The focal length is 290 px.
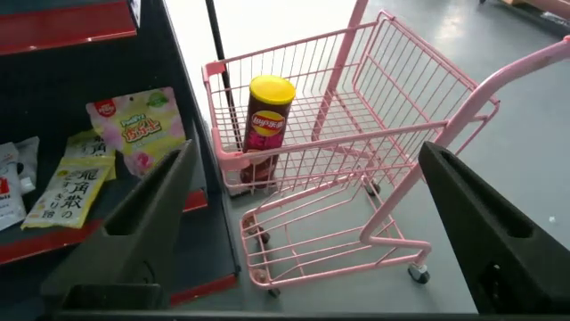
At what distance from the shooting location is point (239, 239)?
112.9cm

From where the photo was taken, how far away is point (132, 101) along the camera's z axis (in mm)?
607

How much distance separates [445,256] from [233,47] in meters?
1.917

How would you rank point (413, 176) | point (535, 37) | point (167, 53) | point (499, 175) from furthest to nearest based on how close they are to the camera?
point (535, 37) > point (499, 175) > point (167, 53) > point (413, 176)

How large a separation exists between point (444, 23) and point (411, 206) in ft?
6.825

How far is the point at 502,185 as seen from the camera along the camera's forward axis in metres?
1.345

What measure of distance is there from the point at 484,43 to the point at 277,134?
8.598 feet

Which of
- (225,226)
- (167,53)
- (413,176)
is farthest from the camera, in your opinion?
(225,226)

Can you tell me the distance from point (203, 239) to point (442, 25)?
2.663 m

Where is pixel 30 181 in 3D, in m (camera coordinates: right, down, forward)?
(-0.579, 0.050, 0.664)

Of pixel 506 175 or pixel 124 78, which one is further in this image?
pixel 506 175

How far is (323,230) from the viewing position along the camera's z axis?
46.53 inches

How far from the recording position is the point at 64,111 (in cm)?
74.3

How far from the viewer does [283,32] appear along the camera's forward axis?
2382 mm

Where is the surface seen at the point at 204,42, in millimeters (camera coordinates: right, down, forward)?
(-548, -806, 2005)

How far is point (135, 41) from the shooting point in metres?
0.680

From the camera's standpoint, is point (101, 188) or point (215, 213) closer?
point (101, 188)

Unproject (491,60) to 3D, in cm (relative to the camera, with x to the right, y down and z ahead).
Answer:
(154.0, -73.9, 215.9)

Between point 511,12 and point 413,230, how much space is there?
2692mm

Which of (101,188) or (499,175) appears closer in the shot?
(101,188)

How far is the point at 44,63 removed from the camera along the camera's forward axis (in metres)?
0.658

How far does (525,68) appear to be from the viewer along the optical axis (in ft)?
1.353

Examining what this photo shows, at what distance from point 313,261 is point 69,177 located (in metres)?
0.792
